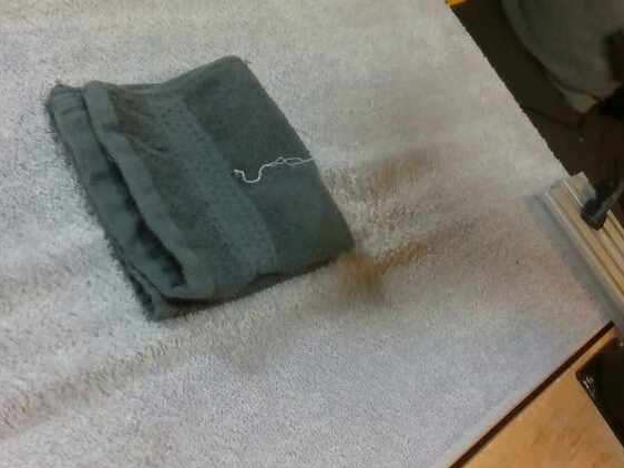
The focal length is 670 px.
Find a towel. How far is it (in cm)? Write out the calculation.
Location: (162, 152)
Edges: (157, 84), (254, 290)
Span in the image = √((254 - 157)² + (290 - 84)²) = 228 px
Physical span ≈ 13.9 cm
Distance = focal length × physical span / span in the image = 670 × 13.9 / 228 = 40.8 cm
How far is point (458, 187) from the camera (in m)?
0.520
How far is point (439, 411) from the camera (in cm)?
40.3
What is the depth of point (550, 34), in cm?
112.8
